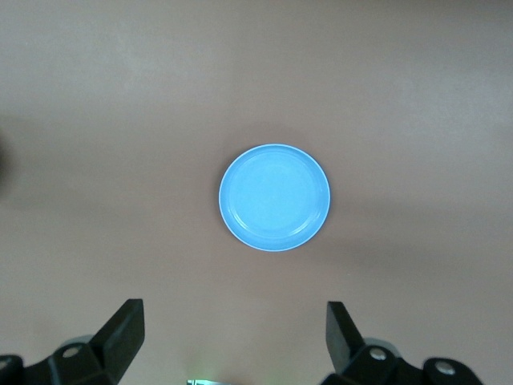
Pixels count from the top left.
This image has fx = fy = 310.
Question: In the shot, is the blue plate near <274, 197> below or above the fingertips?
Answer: In the shot, the blue plate near <274, 197> is above the fingertips.

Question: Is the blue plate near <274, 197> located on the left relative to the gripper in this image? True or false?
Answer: False.

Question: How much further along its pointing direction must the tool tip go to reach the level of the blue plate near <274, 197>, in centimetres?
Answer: Estimated 41 cm.

